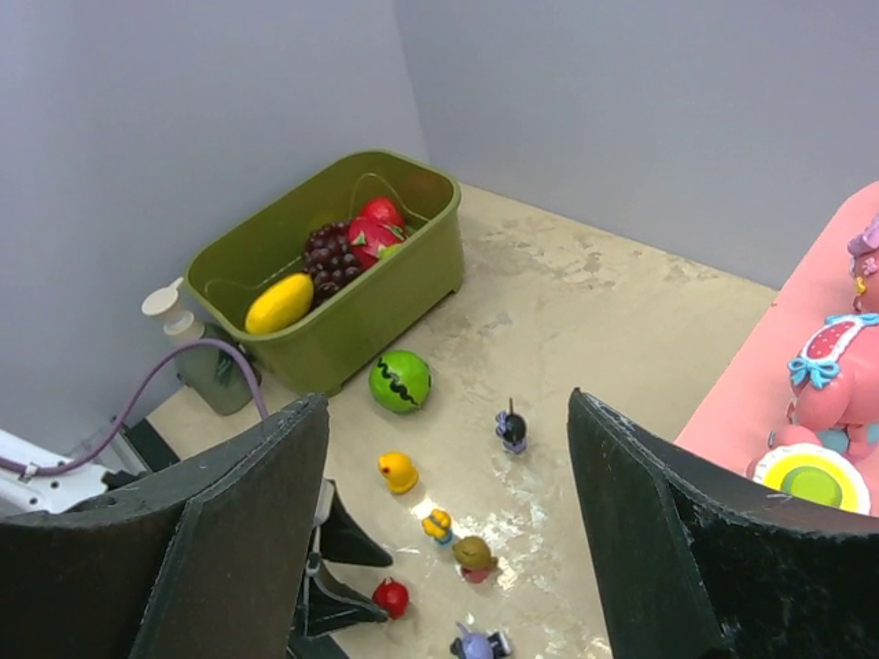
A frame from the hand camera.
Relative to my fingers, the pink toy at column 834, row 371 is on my right.
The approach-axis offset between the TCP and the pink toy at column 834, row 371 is 3.7 centimetres.
